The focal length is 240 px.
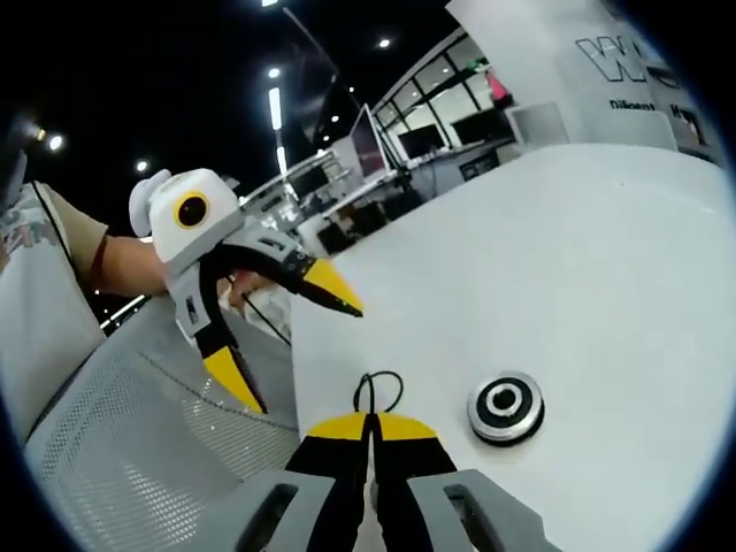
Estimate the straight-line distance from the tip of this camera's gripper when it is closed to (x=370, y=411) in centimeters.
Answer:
4.8

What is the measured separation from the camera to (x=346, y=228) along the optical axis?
3.015 m

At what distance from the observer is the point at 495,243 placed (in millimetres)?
285

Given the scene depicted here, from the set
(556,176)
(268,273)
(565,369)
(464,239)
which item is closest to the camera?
(565,369)

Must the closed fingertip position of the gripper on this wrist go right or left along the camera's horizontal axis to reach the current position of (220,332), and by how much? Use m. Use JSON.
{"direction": "left", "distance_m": 0.102}

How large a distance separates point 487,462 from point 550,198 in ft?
1.374

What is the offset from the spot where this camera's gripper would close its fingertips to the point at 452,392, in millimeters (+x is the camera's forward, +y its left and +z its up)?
(23, -51, -7)

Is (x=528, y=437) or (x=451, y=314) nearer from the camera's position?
(x=528, y=437)

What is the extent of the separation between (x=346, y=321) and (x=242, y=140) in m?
3.636

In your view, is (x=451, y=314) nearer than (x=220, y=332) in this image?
No

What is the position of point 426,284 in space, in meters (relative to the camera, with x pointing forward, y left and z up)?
(0.283, -0.065, 0.008)

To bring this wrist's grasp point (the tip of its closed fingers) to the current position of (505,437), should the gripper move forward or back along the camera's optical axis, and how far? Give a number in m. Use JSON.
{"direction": "back", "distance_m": 0.034}

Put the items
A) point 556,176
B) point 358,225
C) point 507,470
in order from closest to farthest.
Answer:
point 507,470
point 556,176
point 358,225

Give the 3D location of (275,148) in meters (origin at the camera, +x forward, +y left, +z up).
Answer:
(3.216, 1.534, 2.288)

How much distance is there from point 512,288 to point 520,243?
0.302ft

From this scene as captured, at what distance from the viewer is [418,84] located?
100.54 inches

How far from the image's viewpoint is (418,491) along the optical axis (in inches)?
1.82

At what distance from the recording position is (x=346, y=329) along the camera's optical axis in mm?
283

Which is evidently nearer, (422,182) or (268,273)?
(268,273)

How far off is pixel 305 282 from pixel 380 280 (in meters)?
0.201

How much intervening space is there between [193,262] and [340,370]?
0.535 ft

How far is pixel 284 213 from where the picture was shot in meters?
3.511

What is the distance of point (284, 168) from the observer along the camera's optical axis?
11.844ft

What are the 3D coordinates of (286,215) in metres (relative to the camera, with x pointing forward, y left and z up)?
(3.504, 1.305, 1.174)

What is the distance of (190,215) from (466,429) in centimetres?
22.9

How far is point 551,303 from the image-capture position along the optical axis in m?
0.161

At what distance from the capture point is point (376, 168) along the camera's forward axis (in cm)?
69.9
